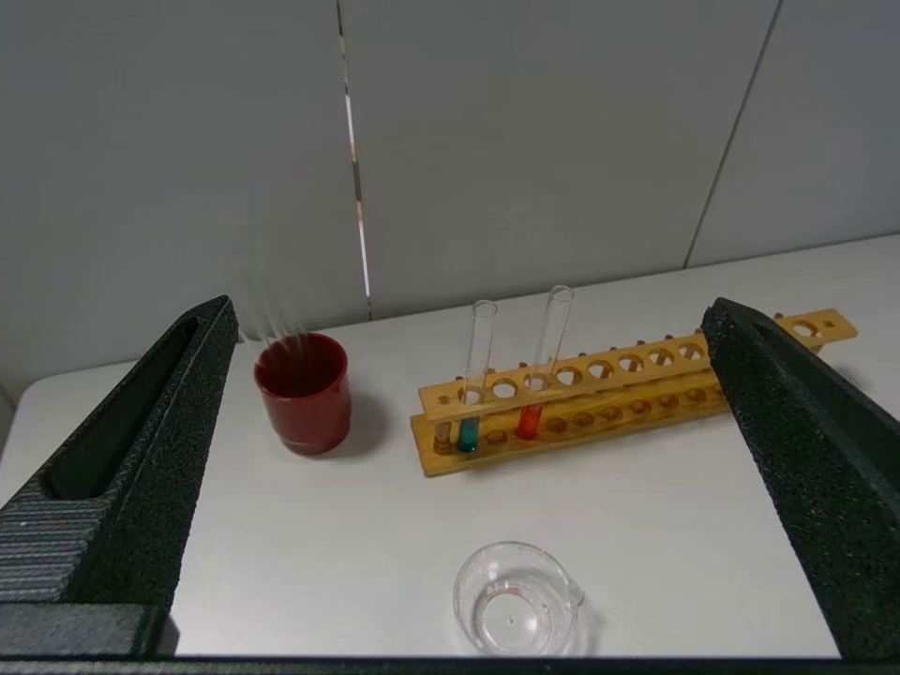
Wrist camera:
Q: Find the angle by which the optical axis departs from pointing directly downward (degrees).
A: 44°
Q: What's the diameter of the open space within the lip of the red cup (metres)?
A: 0.07 meters
